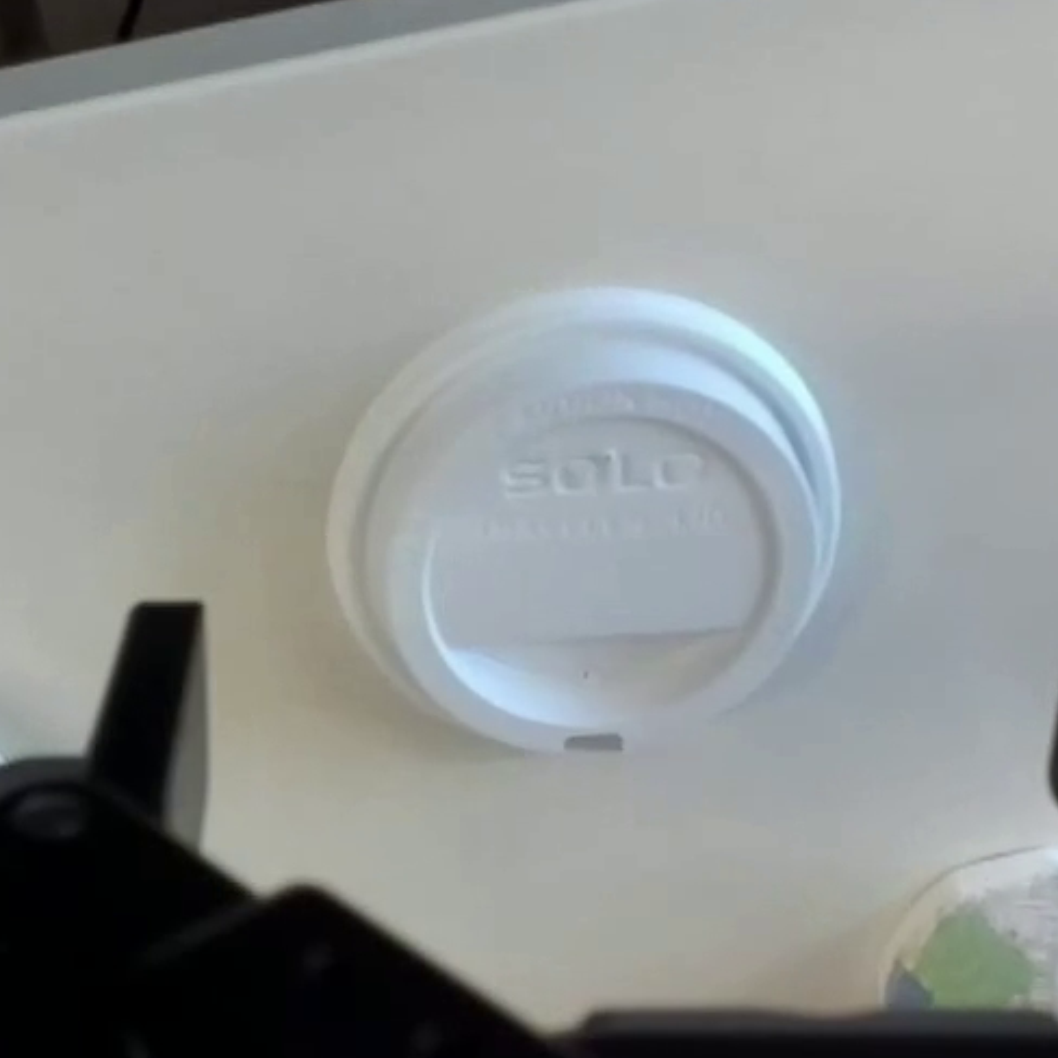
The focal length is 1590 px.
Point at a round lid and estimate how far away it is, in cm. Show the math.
Pixel: (586, 501)
Opposite edges: (330, 519), (840, 519)
Span in pixels = 840 − 330 = 510 px
Actual span ≈ 9.3 cm
Depth = focal length × actual span / span in pixels = 1590 × 9.3 / 510 = 29.0 cm
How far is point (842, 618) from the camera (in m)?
0.302
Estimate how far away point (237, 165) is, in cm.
25.8
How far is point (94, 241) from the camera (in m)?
0.262
